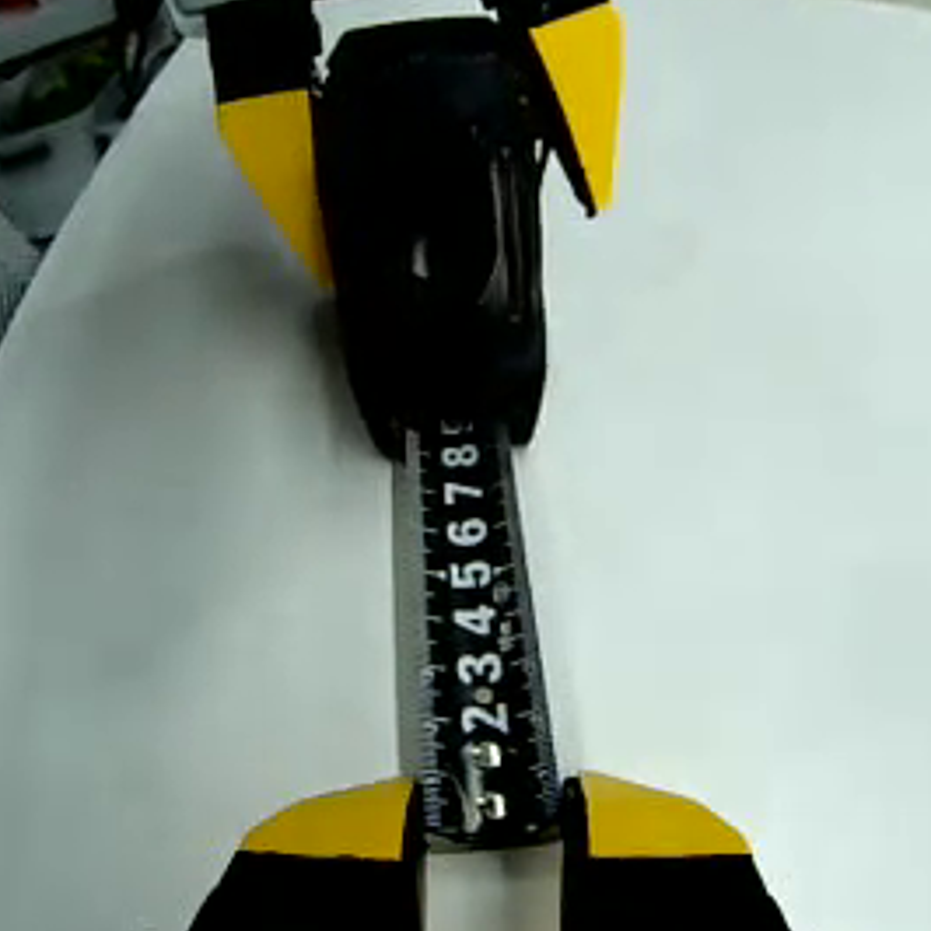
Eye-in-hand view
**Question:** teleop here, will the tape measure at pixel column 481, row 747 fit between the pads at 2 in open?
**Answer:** Yep

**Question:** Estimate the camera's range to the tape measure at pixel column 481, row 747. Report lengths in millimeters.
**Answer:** Estimated at 119 mm.

